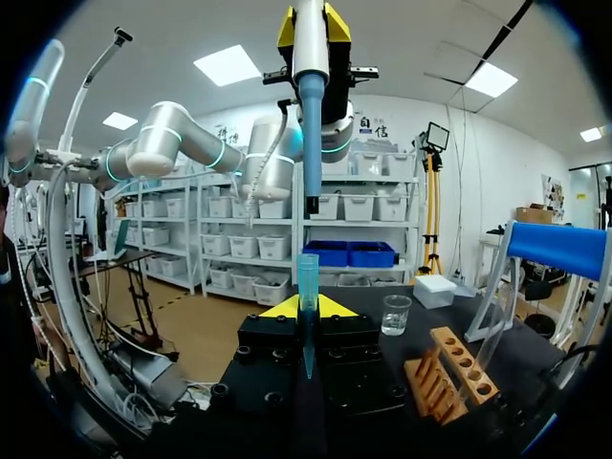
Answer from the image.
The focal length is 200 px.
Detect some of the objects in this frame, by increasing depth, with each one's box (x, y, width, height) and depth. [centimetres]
- white storage bin: [413, 274, 43, 35]; 47.7 cm
- white storage bin: [374, 196, 32, 26]; 171.0 cm
- blue plastic bin: [348, 242, 47, 26]; 172.0 cm
- white storage bin: [342, 195, 33, 26]; 172.8 cm
- white storage bin: [310, 194, 29, 26]; 178.4 cm
- white storage bin: [355, 152, 27, 24]; 179.0 cm
- blue plastic bin: [303, 241, 45, 26]; 179.2 cm
- white storage bin: [253, 273, 37, 33]; 179.9 cm
- white storage bin: [258, 196, 34, 23]; 196.4 cm
- white storage bin: [257, 235, 34, 25]; 197.7 cm
- white storage bin: [228, 235, 30, 23]; 202.3 cm
- white storage bin: [201, 234, 29, 22]; 203.1 cm
- white storage bin: [208, 196, 24, 22]; 206.6 cm
- white storage bin: [165, 197, 32, 21]; 211.0 cm
- white storage bin: [338, 273, 32, 14]; 212.0 cm
- white storage bin: [209, 267, 24, 22]; 212.1 cm
- white storage bin: [142, 228, 27, 19]; 224.9 cm
- white storage bin: [142, 200, 25, 17]; 224.9 cm
- white storage bin: [160, 256, 26, 20]; 227.3 cm

